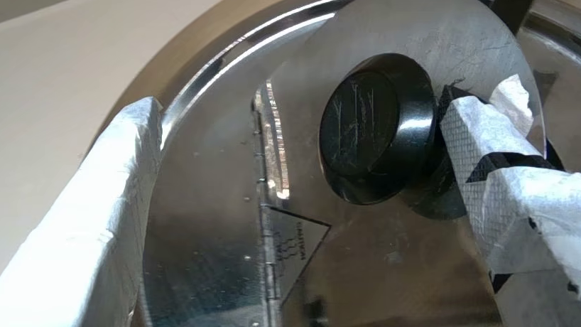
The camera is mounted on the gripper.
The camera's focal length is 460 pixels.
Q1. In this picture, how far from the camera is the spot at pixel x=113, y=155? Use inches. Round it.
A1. 3 in

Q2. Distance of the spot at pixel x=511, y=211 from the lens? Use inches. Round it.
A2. 3 in

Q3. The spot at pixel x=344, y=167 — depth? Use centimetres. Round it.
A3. 11 cm

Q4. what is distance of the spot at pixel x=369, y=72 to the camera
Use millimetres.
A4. 116 mm

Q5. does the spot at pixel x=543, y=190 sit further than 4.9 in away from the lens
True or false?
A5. false

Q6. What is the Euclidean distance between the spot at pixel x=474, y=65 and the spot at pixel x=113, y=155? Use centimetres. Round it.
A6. 9 cm

